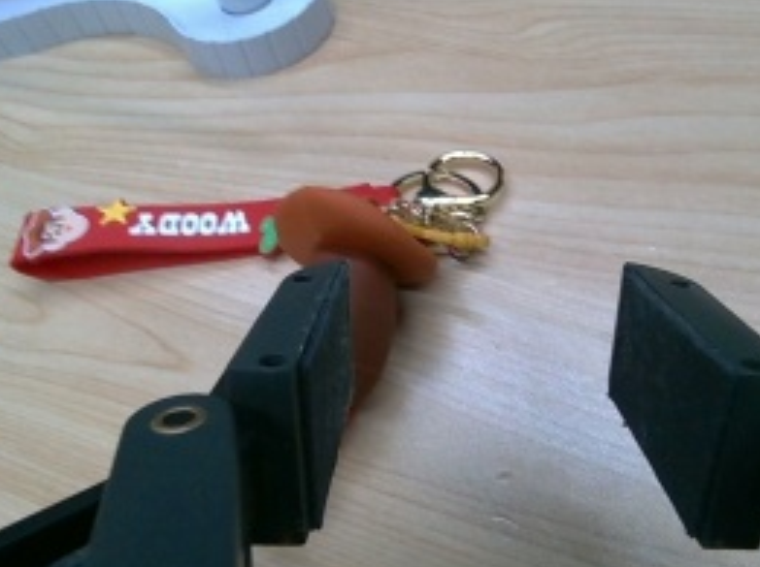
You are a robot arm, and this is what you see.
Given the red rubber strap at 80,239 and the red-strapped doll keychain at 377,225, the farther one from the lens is the red rubber strap.
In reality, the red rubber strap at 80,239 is 17 millimeters wide.
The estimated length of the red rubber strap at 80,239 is 70 millimeters.
